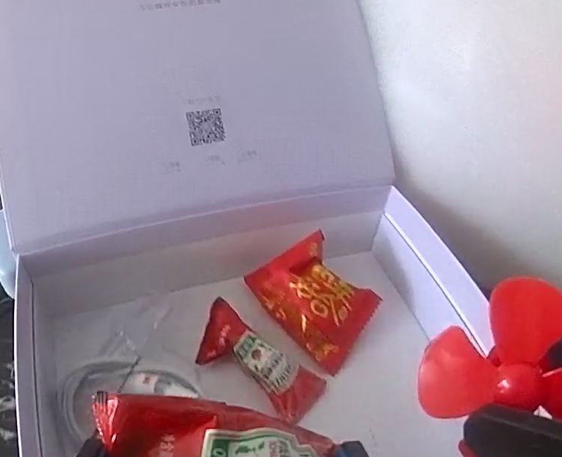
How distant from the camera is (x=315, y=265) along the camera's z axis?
0.822 feet

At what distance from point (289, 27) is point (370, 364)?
0.199 metres

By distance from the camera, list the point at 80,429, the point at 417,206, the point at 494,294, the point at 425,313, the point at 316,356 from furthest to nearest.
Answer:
the point at 417,206, the point at 425,313, the point at 316,356, the point at 80,429, the point at 494,294

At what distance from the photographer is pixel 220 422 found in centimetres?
10.1

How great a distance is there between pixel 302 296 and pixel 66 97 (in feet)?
0.534

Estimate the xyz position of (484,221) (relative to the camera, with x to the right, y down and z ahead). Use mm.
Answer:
(131, -9, 276)

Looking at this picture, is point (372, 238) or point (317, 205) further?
point (372, 238)

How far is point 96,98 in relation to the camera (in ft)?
0.721

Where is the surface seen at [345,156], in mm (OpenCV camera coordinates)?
(38, -43, 265)

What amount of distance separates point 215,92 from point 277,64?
0.132 ft

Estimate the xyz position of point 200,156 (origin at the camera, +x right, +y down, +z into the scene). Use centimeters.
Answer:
(-4.1, -3.9, 23.7)

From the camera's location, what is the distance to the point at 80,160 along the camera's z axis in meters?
0.216

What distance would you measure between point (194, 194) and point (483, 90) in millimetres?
178

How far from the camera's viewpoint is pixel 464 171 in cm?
26.7

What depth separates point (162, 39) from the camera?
23.2 centimetres

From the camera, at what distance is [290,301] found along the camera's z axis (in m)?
0.243

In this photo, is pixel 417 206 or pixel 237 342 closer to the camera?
pixel 237 342

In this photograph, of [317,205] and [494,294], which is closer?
[494,294]

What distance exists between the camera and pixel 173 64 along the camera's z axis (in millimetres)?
233

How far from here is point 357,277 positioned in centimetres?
29.1

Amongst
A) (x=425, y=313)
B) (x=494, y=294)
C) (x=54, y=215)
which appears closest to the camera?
(x=494, y=294)

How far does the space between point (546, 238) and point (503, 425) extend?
0.707ft

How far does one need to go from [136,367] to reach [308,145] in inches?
5.93
